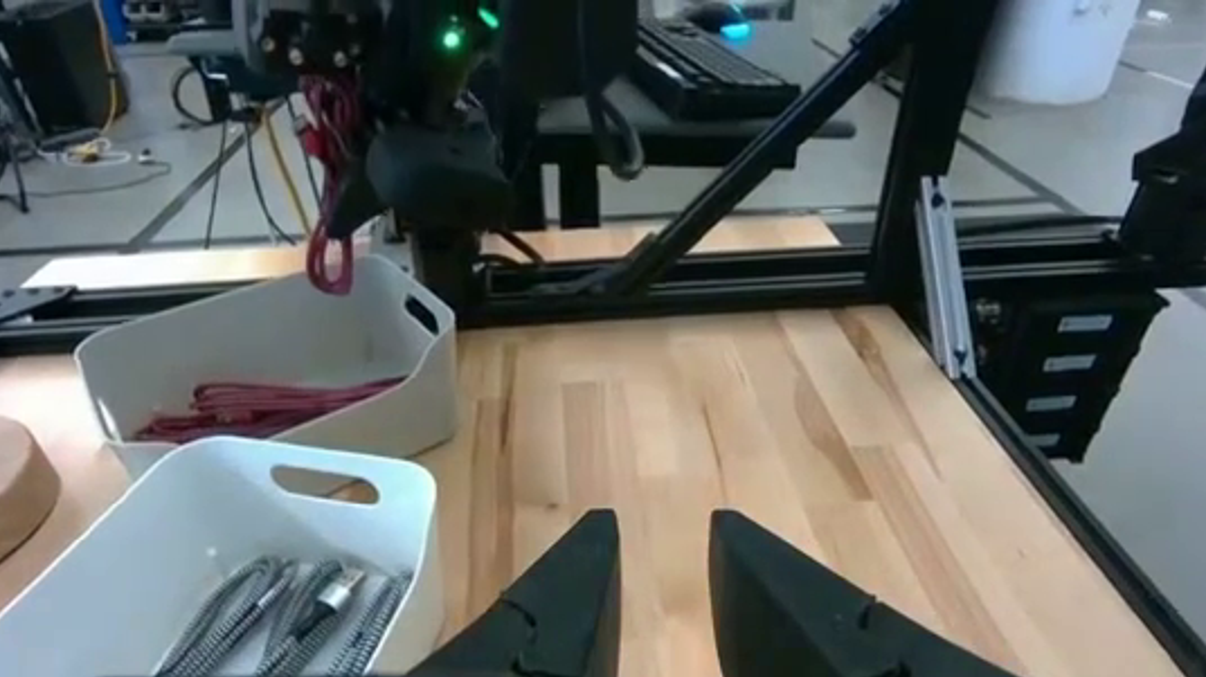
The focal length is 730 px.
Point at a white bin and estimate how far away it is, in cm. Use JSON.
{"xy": [275, 334], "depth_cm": 50.0}
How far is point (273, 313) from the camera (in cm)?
49.3
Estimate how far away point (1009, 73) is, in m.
3.599
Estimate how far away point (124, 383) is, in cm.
44.7
